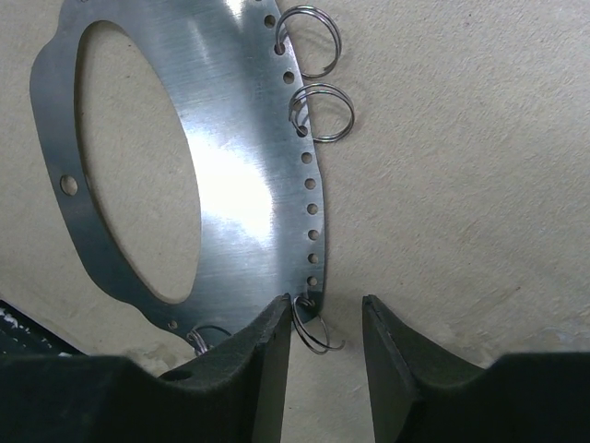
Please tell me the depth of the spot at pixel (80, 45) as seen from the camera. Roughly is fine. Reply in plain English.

The z-distance from the camera to the spot at pixel (80, 45) is 0.17 metres.

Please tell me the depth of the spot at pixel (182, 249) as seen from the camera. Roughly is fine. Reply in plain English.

The z-distance from the camera to the spot at pixel (182, 249) is 0.18 metres.

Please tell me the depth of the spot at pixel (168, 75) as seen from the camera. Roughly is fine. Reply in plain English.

The z-distance from the camera to the spot at pixel (168, 75) is 0.16 metres.

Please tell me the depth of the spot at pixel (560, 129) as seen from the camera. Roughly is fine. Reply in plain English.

The z-distance from the camera to the spot at pixel (560, 129) is 0.12 metres.

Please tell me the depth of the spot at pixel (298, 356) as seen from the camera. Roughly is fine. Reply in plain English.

The z-distance from the camera to the spot at pixel (298, 356) is 0.17 metres.

